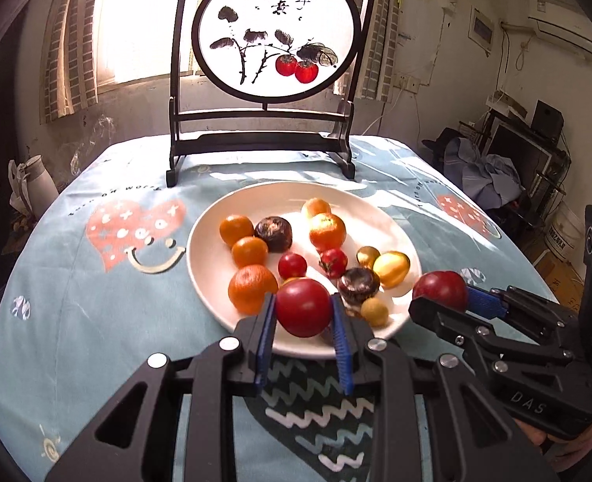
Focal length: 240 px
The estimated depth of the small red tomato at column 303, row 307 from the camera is 4.1 inches.
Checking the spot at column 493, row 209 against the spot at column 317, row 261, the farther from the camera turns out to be the spot at column 493, row 209.
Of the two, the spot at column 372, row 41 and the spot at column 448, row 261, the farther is the spot at column 372, row 41.
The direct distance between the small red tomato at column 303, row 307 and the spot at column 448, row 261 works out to 11.3 inches.
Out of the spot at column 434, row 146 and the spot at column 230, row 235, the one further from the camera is the spot at column 434, row 146.
